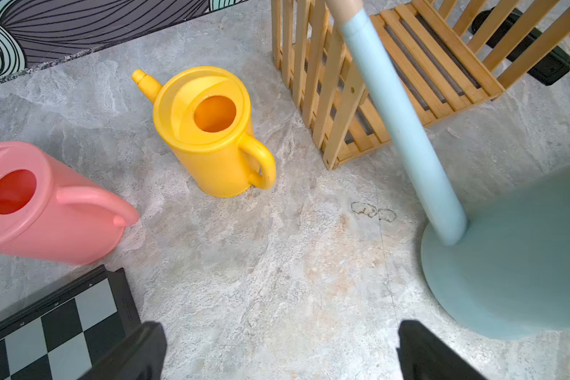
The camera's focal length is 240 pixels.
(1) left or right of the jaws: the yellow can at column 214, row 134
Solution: Pretty sure it's left.
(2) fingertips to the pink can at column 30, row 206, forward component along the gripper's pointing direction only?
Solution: That'd be 11.6 cm.
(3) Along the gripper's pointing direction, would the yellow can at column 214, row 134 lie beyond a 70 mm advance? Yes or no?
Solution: yes
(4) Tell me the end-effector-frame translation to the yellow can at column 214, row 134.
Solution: Move the gripper 6.1 cm left, 3.1 cm up and 16.3 cm forward.
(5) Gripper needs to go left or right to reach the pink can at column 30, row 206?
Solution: Confirmed: left.
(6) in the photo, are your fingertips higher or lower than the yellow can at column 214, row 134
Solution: The fingertips are lower in the photo.
